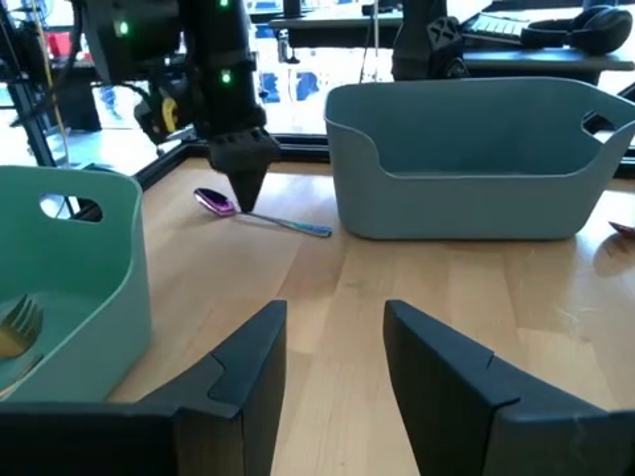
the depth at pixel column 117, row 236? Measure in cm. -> 31.6 centimetres, roughly.
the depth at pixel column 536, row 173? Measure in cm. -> 52.6 centimetres, roughly.
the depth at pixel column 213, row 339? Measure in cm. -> 32.1 centimetres, roughly.
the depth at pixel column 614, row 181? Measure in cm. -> 53.9 centimetres, roughly.
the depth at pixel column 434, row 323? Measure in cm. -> 9.2 centimetres, roughly.
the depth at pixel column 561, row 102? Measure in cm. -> 48.5 centimetres, roughly.
